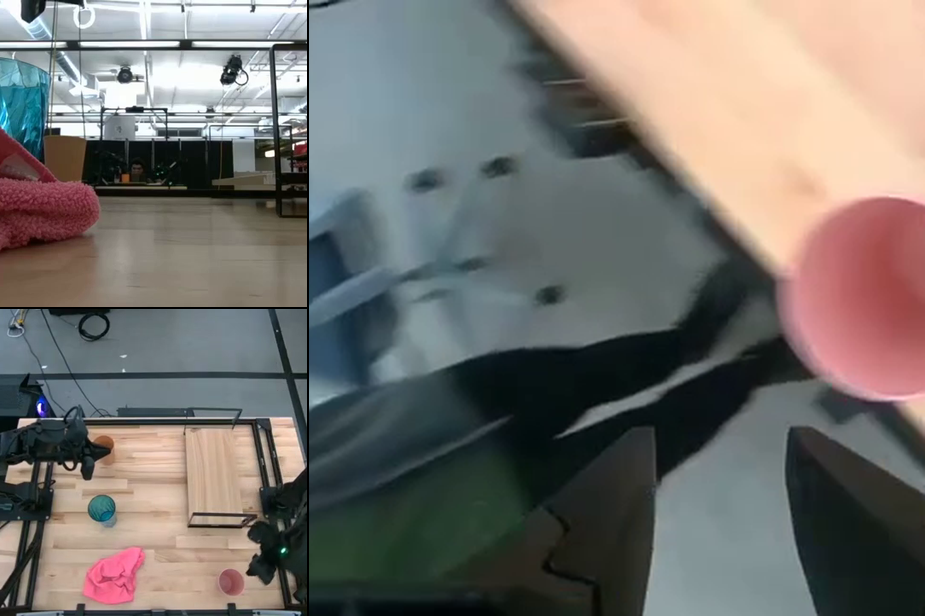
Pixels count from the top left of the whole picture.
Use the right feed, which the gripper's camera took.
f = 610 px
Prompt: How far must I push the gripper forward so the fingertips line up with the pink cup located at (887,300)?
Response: 19.5 cm

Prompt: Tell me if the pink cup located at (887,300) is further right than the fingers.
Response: Yes

